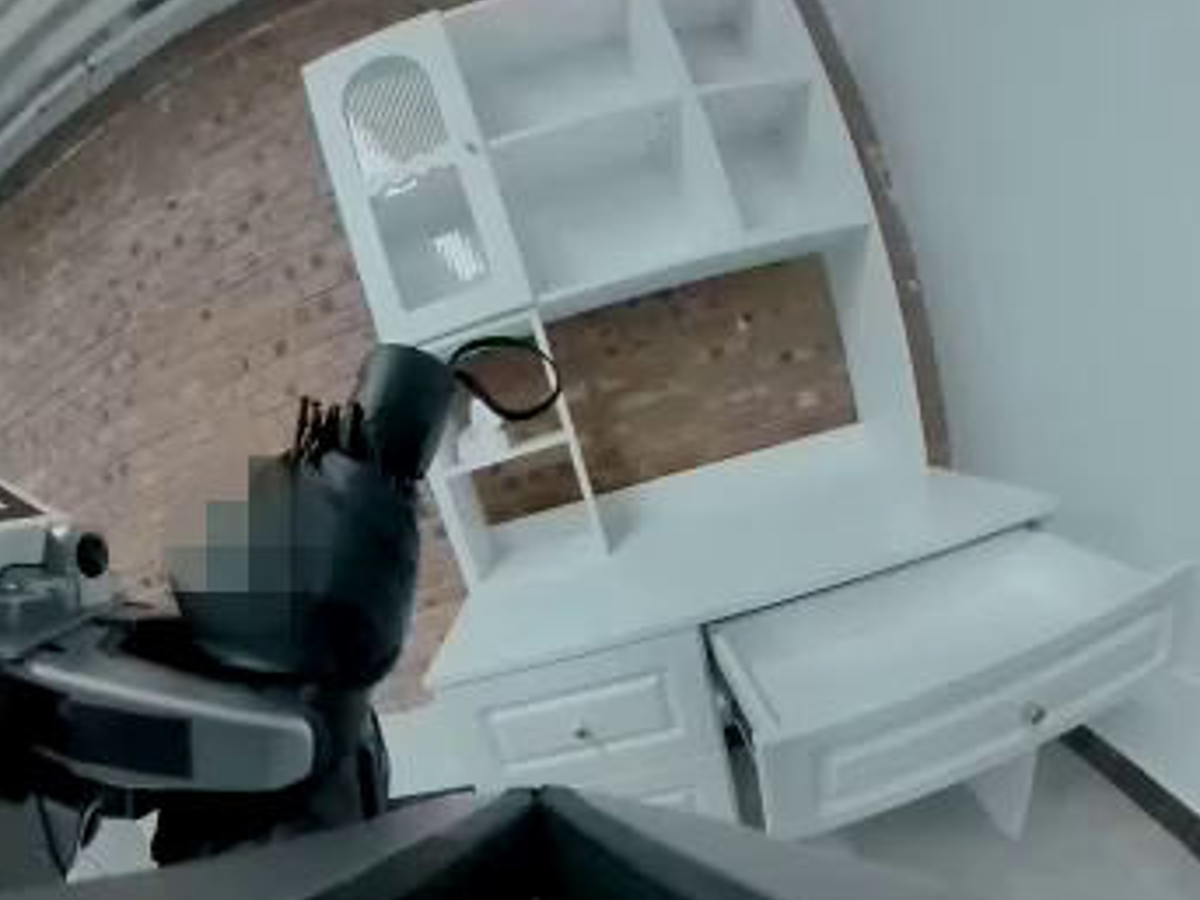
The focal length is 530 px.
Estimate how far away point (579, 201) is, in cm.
111.0
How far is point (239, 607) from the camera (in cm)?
15.8
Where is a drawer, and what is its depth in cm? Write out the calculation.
Location: (634, 709)
Opposite edges: (471, 746), (706, 692)
Apparent span = √((706 − 471)² + (746 − 692)²) = 241 px
Actual span ≈ 36.2 cm
Distance from the camera = focal length × actual span ÷ apparent span = 530 × 36.2 ÷ 241 = 79.6 cm
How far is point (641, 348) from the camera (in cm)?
125.4
